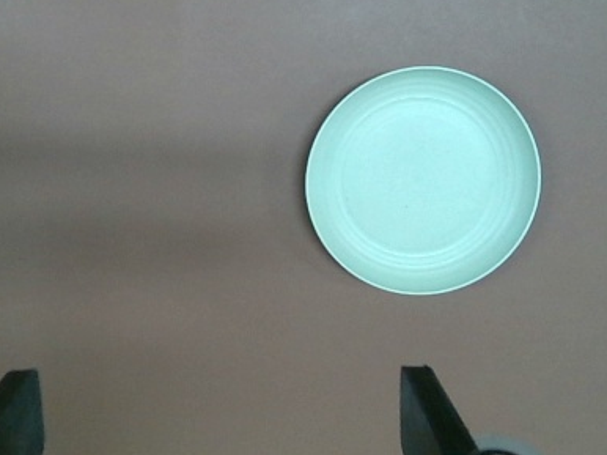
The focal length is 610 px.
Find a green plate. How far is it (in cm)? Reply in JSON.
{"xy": [423, 166], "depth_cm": 60.7}
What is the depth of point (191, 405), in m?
0.664
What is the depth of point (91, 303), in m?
0.653
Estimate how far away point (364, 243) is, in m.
0.616
